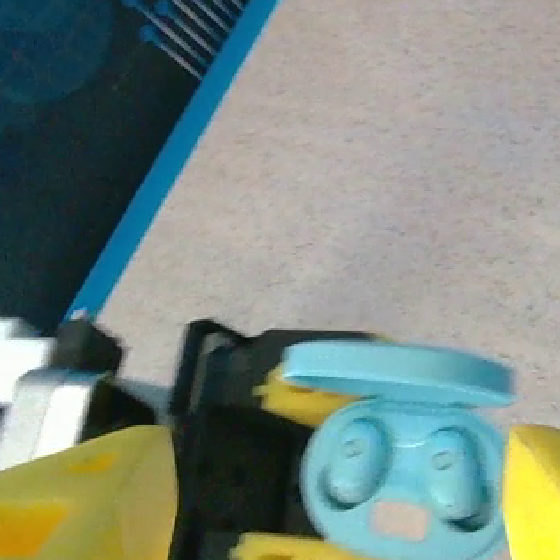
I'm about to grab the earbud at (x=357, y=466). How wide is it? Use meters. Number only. 0.015
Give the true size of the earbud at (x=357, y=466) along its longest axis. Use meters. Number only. 0.024
